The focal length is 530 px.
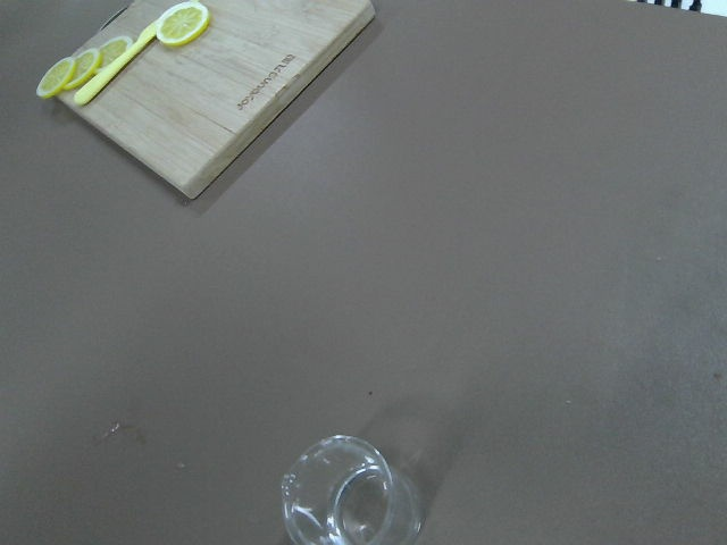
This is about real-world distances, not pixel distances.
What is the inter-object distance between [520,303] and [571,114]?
0.479 feet

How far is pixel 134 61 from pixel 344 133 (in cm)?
28.7

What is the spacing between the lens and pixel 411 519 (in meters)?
0.254

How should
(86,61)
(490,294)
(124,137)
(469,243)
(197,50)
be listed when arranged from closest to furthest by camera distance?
(490,294) < (469,243) < (124,137) < (197,50) < (86,61)

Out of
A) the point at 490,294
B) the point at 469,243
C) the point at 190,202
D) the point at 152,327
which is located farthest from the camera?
the point at 190,202

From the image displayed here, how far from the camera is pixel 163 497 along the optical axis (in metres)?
0.312

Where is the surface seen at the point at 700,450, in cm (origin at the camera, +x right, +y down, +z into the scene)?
(15.3, 8.2, 23.8)

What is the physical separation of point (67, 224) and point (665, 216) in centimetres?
47.7

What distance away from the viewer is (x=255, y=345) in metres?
0.346

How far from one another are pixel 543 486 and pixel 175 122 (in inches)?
16.38

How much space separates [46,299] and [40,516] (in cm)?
17.9

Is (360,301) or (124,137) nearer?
(360,301)

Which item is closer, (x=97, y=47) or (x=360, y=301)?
(x=360, y=301)

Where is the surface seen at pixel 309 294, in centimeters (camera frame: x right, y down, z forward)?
(-3.7, 1.6, 35.2)

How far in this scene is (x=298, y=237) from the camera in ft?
1.249

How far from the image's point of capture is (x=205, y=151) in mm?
439

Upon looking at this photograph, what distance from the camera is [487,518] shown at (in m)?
0.252

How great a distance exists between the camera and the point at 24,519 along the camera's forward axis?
335 mm

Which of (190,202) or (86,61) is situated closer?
(190,202)

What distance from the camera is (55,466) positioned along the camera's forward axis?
1.144 feet

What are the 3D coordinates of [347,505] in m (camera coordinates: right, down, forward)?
(-0.009, 0.123, 0.276)

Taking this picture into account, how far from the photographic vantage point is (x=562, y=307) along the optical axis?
29.2cm

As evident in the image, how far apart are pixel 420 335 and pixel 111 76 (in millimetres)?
449
